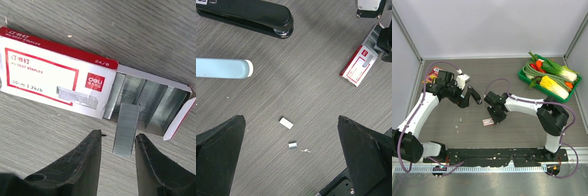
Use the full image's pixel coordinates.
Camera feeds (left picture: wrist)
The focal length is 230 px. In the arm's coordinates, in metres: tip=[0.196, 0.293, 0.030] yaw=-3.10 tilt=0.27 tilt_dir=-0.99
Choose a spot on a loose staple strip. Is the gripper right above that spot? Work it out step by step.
Loose staple strip: at (126, 127)
Going straight down, the gripper lands at: (117, 136)
Offset right in the image ≈ 0.006 m
Offset up in the image ≈ 0.009 m
Image right, in the arm's axes = (cos(yaw), sin(yaw)) = (cos(-3.10), sin(-3.10)) = (-0.999, -0.042)
Image up, in the arm's axes = (-sin(yaw), cos(yaw)) = (0.042, -0.999)
Move = offset right × image right + offset up × image up = 0.006 × (-0.999, -0.042) + 0.009 × (0.042, -0.999) = (-0.006, -0.009) m
New position = tip + move = (0.196, 0.293) + (-0.006, -0.009) = (0.190, 0.284) m
Length of the move = √((-0.006)² + (-0.009)²) = 0.011 m
Lined up (within 0.02 m)? 0.011 < 0.02, so yes
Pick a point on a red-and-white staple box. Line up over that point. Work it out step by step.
Red-and-white staple box: at (53, 78)
Going straight down, the gripper lands at: (117, 136)
Offset right in the image ≈ -0.037 m
Offset up in the image ≈ 0.039 m
Image right, in the arm's axes = (cos(yaw), sin(yaw)) = (cos(-3.10), sin(-3.10)) = (-0.999, -0.042)
Image up, in the arm's axes = (-sin(yaw), cos(yaw)) = (0.042, -0.999)
Move = offset right × image right + offset up × image up = -0.037 × (-0.999, -0.042) + 0.039 × (0.042, -0.999) = (0.039, -0.037) m
New position = tip + move = (0.196, 0.293) + (0.039, -0.037) = (0.235, 0.256) m
Length of the move = √(0.039² + (-0.037)²) = 0.054 m
Lined up before moving (within 0.02 m)? 0.054 ≥ 0.02, so no
